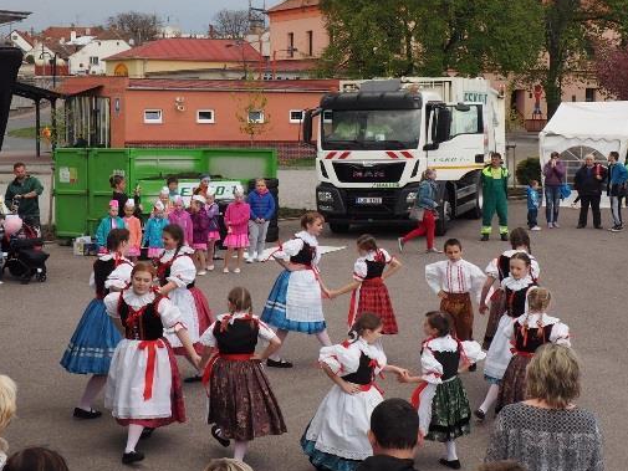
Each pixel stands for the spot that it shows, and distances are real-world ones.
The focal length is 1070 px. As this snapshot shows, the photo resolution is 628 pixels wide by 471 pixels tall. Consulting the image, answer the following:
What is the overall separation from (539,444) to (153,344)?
409 cm

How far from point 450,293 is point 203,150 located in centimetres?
1267

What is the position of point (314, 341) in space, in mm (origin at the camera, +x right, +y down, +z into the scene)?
(1, 1273, 12999)

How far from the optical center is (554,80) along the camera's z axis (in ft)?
201

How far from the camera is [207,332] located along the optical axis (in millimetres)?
8262

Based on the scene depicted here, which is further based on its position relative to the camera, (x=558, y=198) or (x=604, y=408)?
(x=558, y=198)

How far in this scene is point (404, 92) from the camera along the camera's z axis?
23099mm

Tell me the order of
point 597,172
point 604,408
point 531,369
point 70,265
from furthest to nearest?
point 597,172 > point 70,265 > point 604,408 > point 531,369

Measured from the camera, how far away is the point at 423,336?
13.1 metres

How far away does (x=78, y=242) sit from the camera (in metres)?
20.5

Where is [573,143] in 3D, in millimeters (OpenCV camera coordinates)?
(7347, -2599, 30060)

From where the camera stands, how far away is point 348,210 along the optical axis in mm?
22757

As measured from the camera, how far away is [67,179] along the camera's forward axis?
21632 mm

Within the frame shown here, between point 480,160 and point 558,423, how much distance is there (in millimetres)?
20567

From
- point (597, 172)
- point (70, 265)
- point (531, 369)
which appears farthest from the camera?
point (597, 172)

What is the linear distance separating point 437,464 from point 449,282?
2.69m

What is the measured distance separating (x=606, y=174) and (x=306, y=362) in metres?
16.5

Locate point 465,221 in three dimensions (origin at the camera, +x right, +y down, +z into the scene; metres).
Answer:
(3.82, -0.35, 26.94)

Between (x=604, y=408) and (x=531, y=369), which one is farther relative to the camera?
(x=604, y=408)

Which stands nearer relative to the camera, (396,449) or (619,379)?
(396,449)

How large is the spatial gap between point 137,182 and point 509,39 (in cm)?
3309

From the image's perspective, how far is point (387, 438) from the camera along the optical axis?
4451mm

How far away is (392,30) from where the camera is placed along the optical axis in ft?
169
